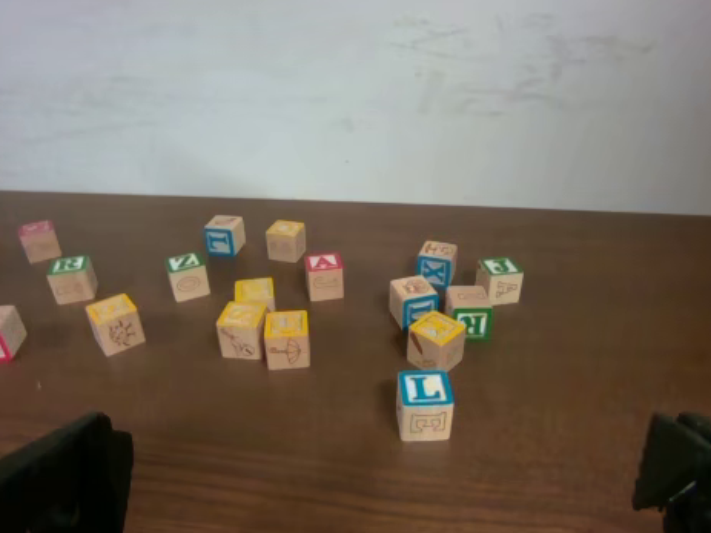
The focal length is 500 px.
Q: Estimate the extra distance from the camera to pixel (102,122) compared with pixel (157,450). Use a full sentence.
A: Pixel (102,122) sits deeper in the scene than pixel (157,450), by 316 millimeters.
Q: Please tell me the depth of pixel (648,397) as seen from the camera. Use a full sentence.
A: Relative to the camera, pixel (648,397) sits at a depth of 338 millimeters.
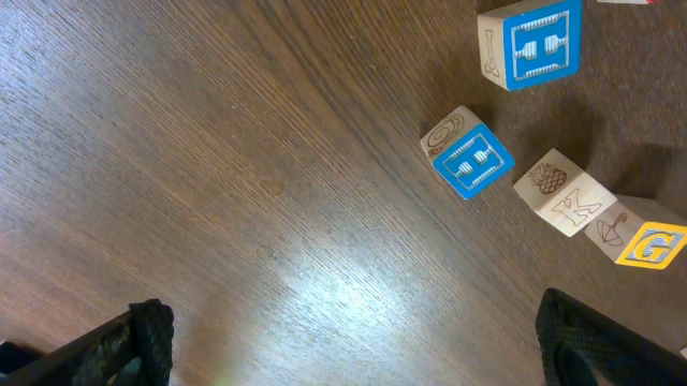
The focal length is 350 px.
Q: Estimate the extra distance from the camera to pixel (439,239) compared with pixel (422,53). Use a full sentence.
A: Pixel (439,239) sits deeper in the scene than pixel (422,53), by 57 millimeters.
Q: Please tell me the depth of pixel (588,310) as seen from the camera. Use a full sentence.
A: Relative to the camera, pixel (588,310) sits at a depth of 72 millimeters.
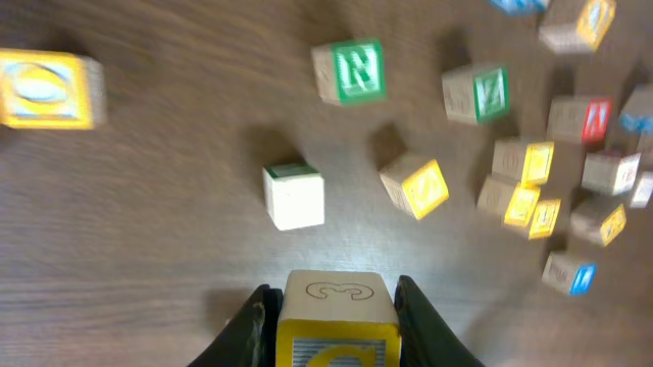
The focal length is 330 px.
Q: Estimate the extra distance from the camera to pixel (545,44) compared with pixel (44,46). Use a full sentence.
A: Pixel (545,44) sits deeper in the scene than pixel (44,46), by 116 millimeters.
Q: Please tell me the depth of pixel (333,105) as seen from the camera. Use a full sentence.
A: Relative to the camera, pixel (333,105) sits at a depth of 220 millimeters.
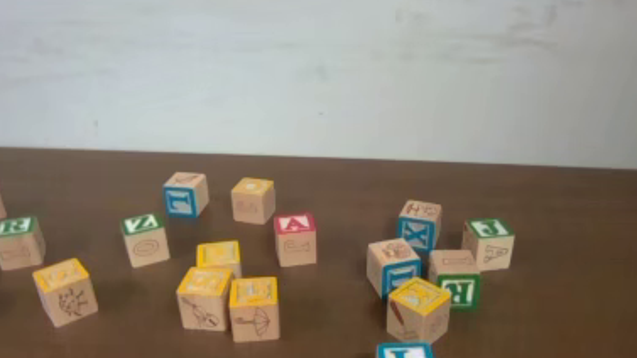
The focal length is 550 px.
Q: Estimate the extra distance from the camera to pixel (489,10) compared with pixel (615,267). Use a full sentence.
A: Pixel (489,10) sits deeper in the scene than pixel (615,267), by 121 millimeters.
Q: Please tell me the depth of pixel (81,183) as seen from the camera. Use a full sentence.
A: Relative to the camera, pixel (81,183) sits at a depth of 591 millimeters.
